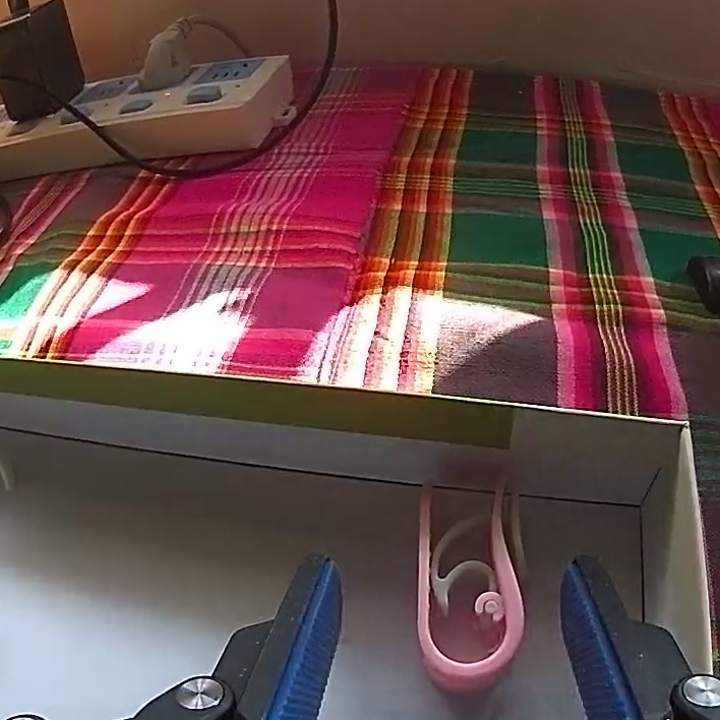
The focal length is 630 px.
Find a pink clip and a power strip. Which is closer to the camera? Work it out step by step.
Pink clip: pixel (469, 654), depth ≈ 11.8 cm
Power strip: pixel (221, 107), depth ≈ 25.9 cm
Compare the depths: 11.8 < 25.9
Closer to the camera: pink clip
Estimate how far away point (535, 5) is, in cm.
31.1
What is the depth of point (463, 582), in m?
0.125
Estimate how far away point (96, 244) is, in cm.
22.9
